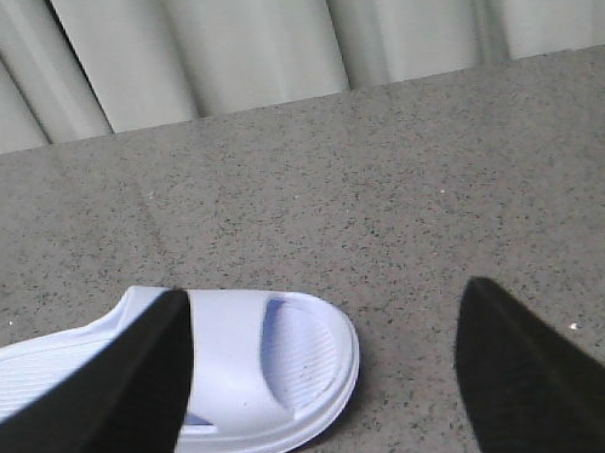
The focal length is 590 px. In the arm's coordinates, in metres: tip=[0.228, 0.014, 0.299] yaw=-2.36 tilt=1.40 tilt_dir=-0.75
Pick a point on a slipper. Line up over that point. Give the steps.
Slipper: at (275, 354)
Going straight down, the gripper lands: below the picture
Offset right in the picture ≈ -0.065 m
Offset up in the picture ≈ 0.142 m
Picture right, in the arm's axes = (cos(yaw), sin(yaw)) = (cos(-2.36), sin(-2.36)) = (-0.710, -0.704)
Picture up, in the arm's axes = (-sin(yaw), cos(yaw)) = (0.704, -0.710)
Move = offset right * picture right + offset up * picture up = -0.065 * (-0.710, -0.704) + 0.142 * (0.704, -0.710) = (0.146, -0.055) m
Goal = tip + move = (0.228, 0.014) + (0.146, -0.055) = (0.374, -0.041) m
Length of the move = sqrt(0.146^2 + (-0.055)^2) = 0.156 m
Lined up before moving (within 0.02 m)? 0.156 >= 0.02, so no
